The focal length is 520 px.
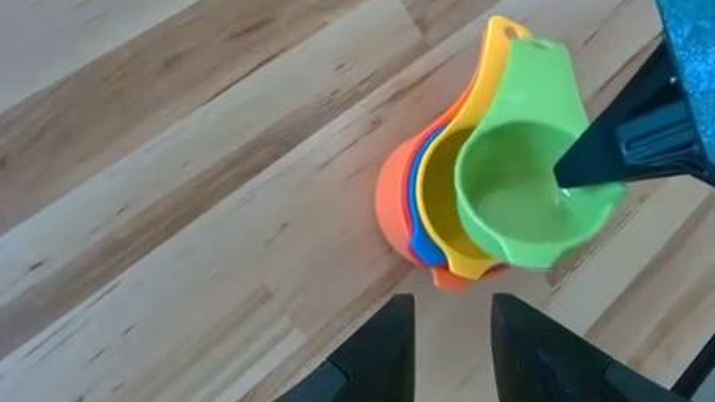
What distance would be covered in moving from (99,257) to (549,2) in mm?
320

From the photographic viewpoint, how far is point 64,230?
258mm

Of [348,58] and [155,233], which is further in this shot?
[348,58]

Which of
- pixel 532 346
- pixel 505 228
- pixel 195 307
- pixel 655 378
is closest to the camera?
pixel 532 346

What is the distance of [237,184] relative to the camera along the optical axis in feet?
0.930

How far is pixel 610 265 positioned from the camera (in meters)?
0.360

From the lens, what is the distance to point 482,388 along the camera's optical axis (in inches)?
12.66

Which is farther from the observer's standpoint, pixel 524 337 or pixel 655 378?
pixel 655 378

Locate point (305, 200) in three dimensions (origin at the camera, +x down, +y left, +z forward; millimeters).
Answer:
(0, 28, 294)

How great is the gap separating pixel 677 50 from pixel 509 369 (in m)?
0.086

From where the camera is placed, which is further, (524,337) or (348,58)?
(348,58)

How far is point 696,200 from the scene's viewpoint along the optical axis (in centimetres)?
39.2

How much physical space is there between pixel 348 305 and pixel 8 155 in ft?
0.587

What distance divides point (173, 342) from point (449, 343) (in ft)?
0.521

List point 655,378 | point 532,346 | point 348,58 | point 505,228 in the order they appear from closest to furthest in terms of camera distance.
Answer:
point 532,346, point 505,228, point 348,58, point 655,378

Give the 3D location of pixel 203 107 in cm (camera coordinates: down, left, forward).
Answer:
(-4.8, 7.9, 28.0)

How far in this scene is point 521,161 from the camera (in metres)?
0.230

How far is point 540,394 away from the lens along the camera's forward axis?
73 mm

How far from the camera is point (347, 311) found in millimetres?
297

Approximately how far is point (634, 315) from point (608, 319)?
0.025 m

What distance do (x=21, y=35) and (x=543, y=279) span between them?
1.050 feet

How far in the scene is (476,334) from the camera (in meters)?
0.323

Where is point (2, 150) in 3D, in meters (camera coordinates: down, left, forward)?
(-0.022, 0.160, 0.253)
